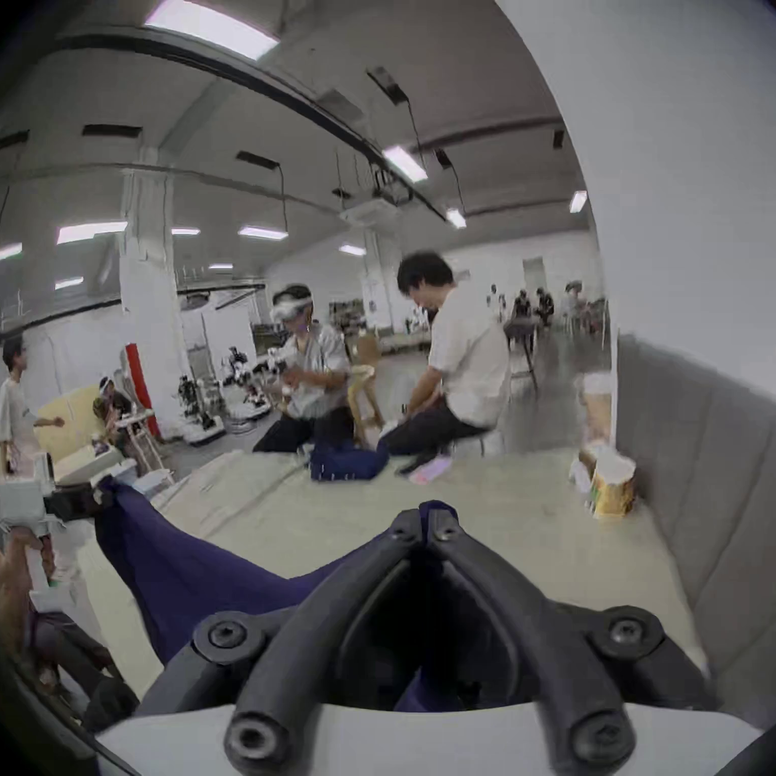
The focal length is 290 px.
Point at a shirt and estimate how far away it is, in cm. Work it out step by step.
Pixel: (471, 354)
Endpoints: (469, 293), (469, 423)
Size in pixels = 423 - 293 = 130 px
Real size: about 51.8 cm
Depth = focal length * real size / size in pixels = 290 * 51.8 / 130 = 115.6 cm
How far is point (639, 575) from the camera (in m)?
0.379
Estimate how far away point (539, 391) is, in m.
3.129
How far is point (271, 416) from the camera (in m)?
3.941
